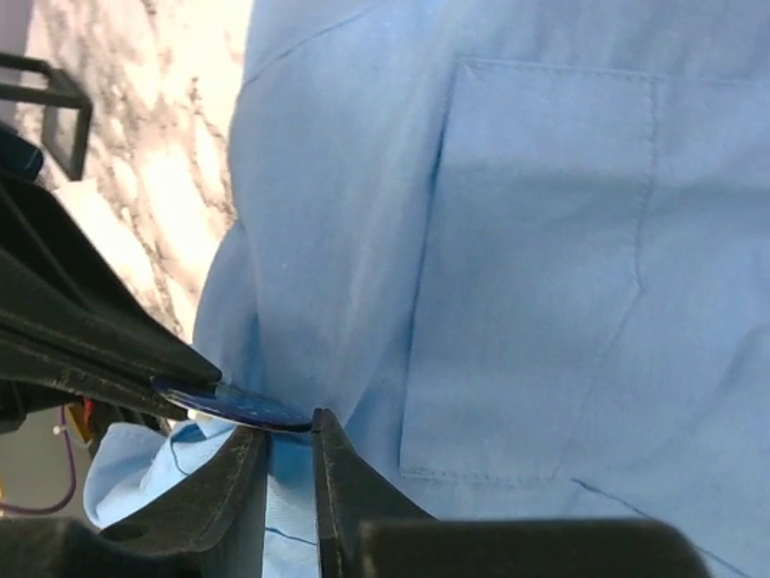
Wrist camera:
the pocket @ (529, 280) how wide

roughly 0.069 m

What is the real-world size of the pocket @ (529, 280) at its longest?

roughly 0.140 m

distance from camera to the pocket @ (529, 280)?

roughly 0.189 m

